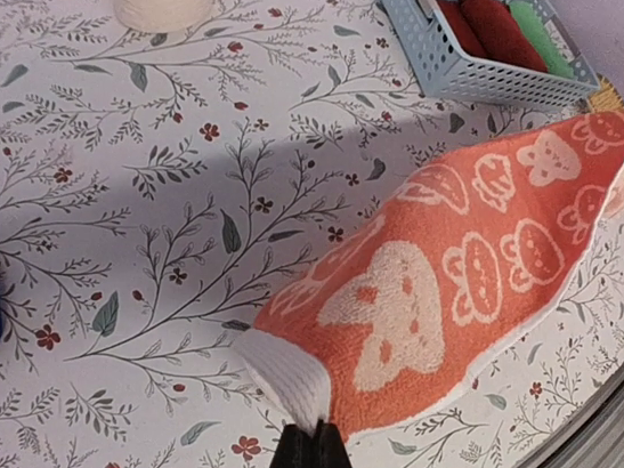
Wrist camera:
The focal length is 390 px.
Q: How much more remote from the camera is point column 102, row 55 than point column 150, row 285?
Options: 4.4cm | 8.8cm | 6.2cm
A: 4.4cm
